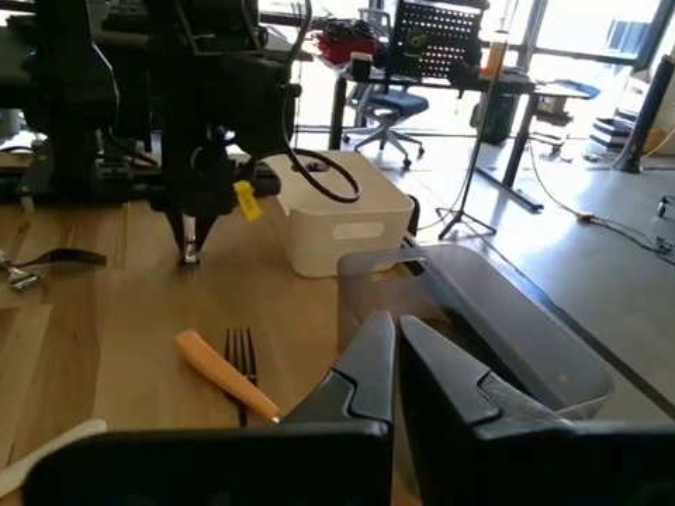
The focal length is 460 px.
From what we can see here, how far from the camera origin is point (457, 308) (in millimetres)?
444

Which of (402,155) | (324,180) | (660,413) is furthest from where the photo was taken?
(402,155)

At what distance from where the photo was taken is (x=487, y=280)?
400 millimetres

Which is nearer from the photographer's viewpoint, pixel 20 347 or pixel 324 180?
pixel 20 347

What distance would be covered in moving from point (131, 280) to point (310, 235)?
18.3cm

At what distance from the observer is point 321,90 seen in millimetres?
3184

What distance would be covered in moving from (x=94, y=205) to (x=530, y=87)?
2.742m

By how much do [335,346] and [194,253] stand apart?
0.197 m

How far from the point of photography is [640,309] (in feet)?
6.897

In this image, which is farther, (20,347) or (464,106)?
(464,106)

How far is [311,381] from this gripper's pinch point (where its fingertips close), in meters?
0.278

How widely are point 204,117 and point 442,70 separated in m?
2.153

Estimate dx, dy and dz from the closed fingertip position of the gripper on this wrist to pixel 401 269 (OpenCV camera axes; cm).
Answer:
(4.6, -0.3, 32.8)

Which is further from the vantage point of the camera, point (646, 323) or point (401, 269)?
point (646, 323)

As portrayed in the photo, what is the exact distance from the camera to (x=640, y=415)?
1.524m

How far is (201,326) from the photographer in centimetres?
41.4

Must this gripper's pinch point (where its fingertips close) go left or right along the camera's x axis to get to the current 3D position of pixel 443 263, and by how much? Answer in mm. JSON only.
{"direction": "right", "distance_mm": 88}

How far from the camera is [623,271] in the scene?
7.933 ft

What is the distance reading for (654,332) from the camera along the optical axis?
1955 millimetres

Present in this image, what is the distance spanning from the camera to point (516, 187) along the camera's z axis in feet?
11.029

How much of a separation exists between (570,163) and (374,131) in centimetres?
193.4

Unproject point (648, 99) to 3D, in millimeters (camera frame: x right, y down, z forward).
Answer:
(2739, -1355, 3829)

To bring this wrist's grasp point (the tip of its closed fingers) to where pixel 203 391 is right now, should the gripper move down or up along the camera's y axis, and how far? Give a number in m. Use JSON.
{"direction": "down", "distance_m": 0.087}

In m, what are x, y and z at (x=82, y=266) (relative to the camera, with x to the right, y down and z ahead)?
(-0.258, 0.014, 0.473)

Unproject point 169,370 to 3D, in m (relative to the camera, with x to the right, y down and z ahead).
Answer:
(-0.133, 0.093, 0.366)

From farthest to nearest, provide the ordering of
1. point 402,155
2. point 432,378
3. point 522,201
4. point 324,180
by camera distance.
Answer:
point 402,155
point 522,201
point 324,180
point 432,378

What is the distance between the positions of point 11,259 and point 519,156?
330.9 cm
